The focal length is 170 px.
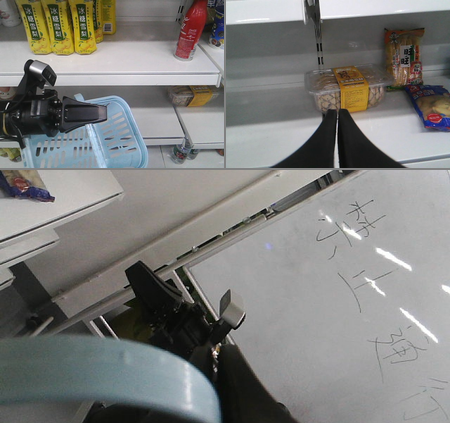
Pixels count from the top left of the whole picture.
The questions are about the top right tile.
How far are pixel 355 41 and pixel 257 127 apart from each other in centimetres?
40.3

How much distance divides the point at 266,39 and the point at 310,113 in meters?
0.291

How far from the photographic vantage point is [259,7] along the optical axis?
0.714ft

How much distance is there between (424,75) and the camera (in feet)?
2.225

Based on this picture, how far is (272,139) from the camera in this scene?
41.8cm

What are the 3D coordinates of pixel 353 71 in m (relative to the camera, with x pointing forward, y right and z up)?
(0.513, 0.043, 0.019)

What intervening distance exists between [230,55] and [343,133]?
0.632 metres

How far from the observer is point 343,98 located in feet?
1.451

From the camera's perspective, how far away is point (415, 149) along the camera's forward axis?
0.363 meters

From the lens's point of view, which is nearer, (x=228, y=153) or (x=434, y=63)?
(x=228, y=153)

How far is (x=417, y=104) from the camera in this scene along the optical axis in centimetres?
46.5

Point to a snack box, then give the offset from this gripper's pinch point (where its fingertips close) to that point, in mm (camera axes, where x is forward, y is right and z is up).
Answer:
(348, 87), offset (313, 26, 7)

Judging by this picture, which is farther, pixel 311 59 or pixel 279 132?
pixel 311 59

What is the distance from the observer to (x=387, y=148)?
1.213ft

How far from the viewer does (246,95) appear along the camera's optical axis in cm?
62.2

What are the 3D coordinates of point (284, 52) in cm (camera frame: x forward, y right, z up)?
(60.0, -18.6, 9.2)

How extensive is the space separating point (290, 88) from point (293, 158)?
0.611 metres

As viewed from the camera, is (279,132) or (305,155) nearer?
(305,155)
